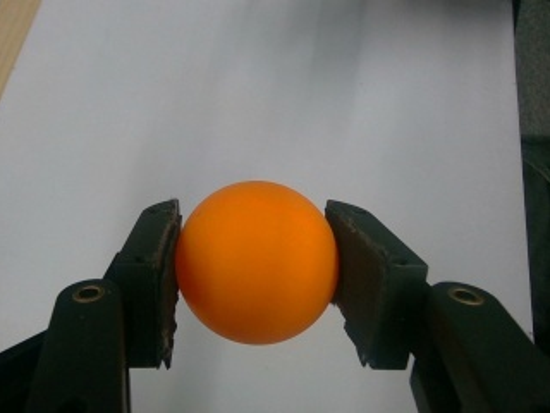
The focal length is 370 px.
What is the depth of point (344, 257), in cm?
8.0
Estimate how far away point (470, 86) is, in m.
0.31
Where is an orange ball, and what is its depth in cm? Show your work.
Pixel: (256, 260)
Edges: (176, 262), (337, 262)
Size in the image = 337 − 176 = 161 px
Actual size ≈ 3.4 cm
Depth = focal length × actual size / size in the image = 370 × 3.4 / 161 = 7.8 cm
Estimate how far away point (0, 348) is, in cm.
31.9
